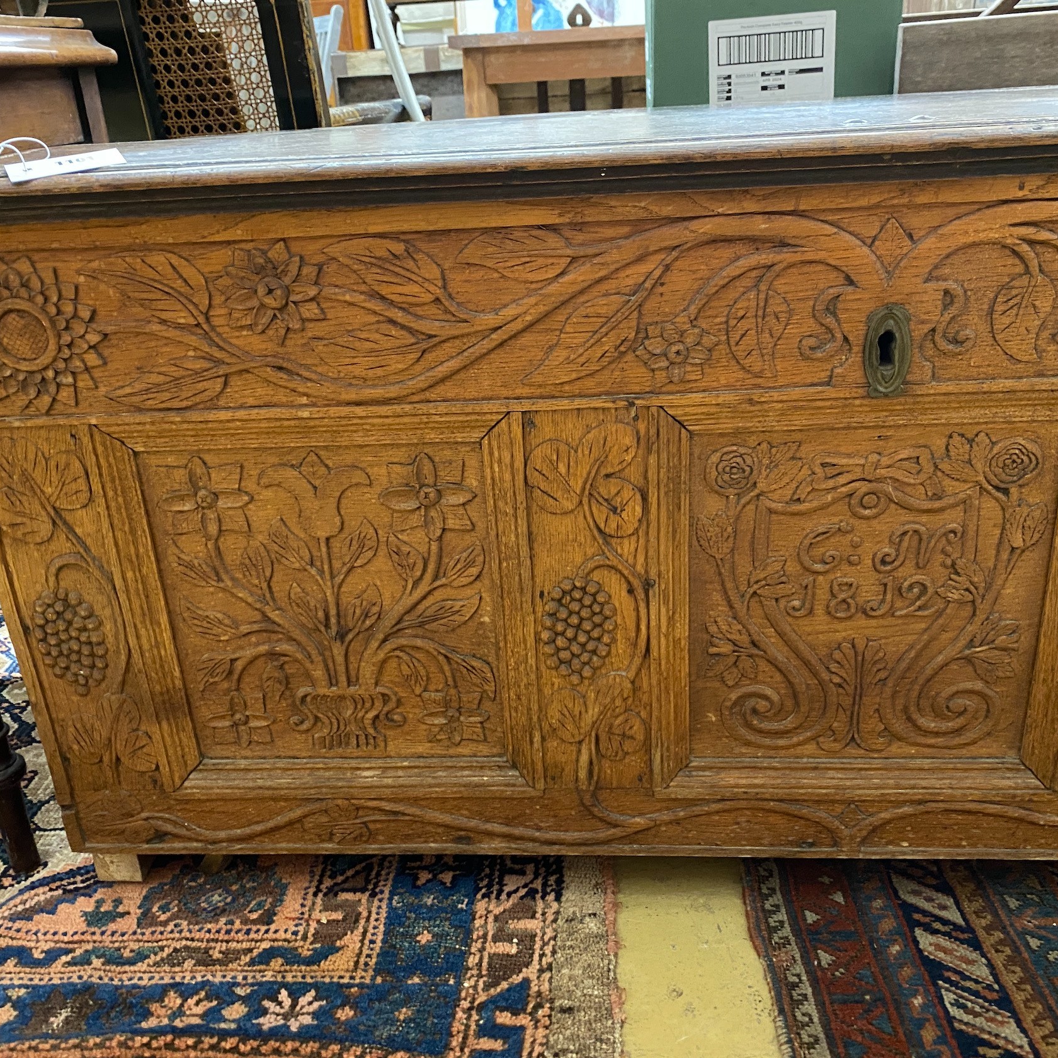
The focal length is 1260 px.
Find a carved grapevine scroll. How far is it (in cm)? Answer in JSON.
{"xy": [588, 596], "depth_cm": 99.9}
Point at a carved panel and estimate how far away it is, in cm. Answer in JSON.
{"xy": [329, 587], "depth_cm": 101.1}
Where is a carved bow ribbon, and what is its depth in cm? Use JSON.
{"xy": [874, 467], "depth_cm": 94.2}
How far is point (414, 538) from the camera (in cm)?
99.3
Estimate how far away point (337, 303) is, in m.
0.929
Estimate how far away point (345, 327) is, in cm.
93.4
